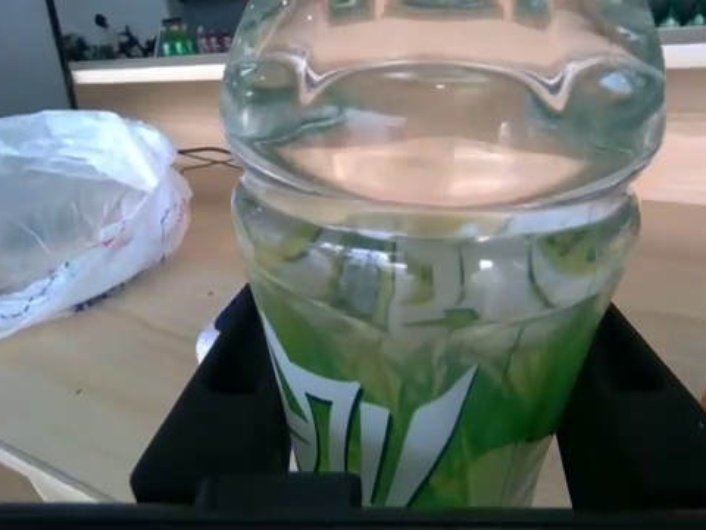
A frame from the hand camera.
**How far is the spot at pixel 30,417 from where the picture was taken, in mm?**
351

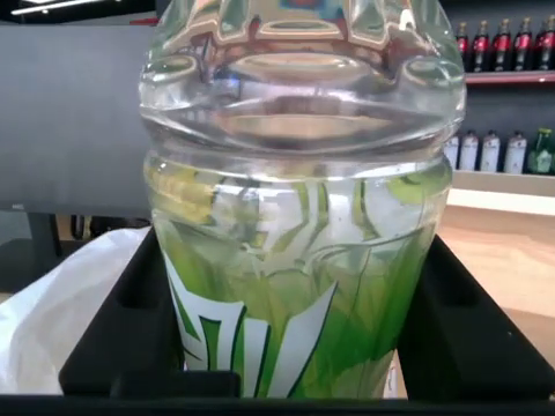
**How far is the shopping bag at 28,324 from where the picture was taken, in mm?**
244

